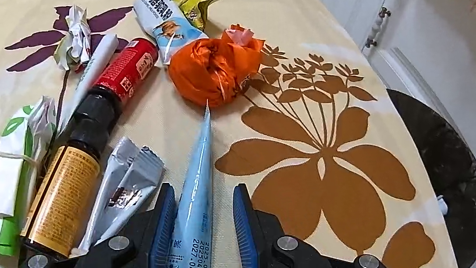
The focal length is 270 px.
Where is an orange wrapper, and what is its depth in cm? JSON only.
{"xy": [211, 71], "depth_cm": 15.2}
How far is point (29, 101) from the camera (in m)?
0.160
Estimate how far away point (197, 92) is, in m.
0.151
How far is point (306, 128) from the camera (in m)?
0.161
